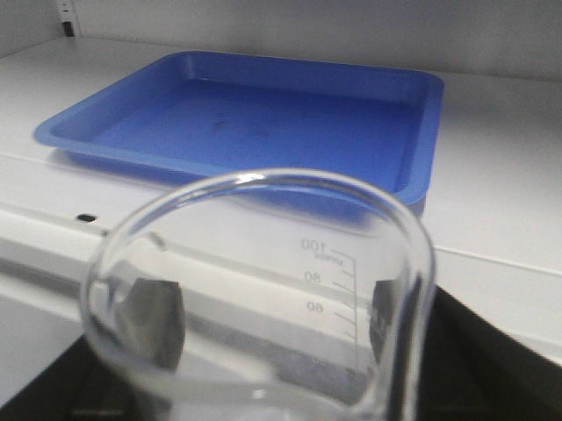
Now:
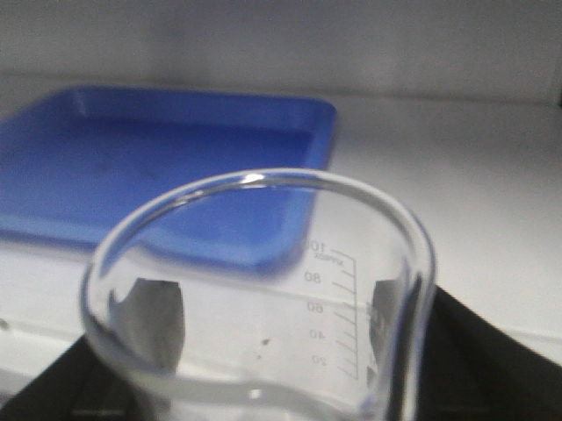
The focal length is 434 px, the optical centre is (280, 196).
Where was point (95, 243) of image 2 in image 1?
hidden
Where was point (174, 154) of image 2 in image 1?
[279, 117]
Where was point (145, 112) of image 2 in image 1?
[246, 77]
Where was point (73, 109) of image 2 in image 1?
[179, 71]
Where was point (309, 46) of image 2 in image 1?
[408, 19]
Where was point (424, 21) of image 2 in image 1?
out of view
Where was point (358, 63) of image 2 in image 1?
[457, 39]
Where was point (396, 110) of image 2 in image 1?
[494, 88]
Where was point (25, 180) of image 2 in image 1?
[149, 130]
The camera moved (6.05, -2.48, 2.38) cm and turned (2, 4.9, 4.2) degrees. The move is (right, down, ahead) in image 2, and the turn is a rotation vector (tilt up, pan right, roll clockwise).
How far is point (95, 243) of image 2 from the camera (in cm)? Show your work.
Match in image 1: hidden, so can't triangulate
Depth by eye ≈ 28.4 cm
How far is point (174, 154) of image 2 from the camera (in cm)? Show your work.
Match in image 1: (279, 117)
Lens distortion: small
With the camera's turn undone = (279, 117) rotated by (-2, -4.9, -4.2) degrees = (237, 134)
Shift in x = 237 - 174 = 63 px
Pixels from centre = 237 - 280 = -43 px
Depth = (focal length × move right - pixels from centre × move ahead) / shift = (434 × 6.05 - (-43) × 2.38) / 63 = (2625.7 - (-102.34)) / 63 = 2728.04 / 63 = 43.3 cm
